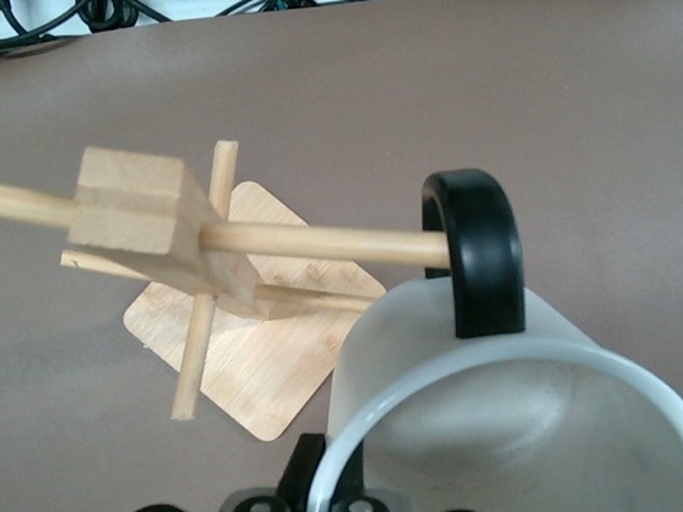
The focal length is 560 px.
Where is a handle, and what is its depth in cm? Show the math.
Position in the image: (465, 206)
Edges: (466, 169), (479, 336)
Size in the image = √((479 - 466)² + (336 - 169)²) = 168 px
True size ≈ 4.0 cm
Depth = focal length · true size / size in the image = 560 · 4.0 / 168 = 13.3 cm
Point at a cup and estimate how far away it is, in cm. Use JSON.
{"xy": [528, 427], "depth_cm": 20.0}
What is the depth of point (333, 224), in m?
0.487
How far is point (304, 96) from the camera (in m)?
0.500
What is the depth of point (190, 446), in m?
0.452
